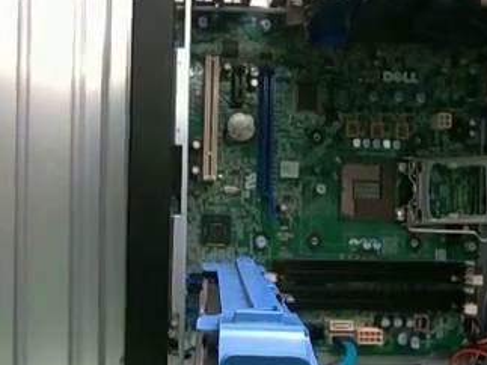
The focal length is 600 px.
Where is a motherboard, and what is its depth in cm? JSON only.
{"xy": [311, 134], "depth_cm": 42.9}
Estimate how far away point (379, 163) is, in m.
0.433
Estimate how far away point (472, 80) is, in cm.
44.0
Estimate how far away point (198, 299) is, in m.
0.415
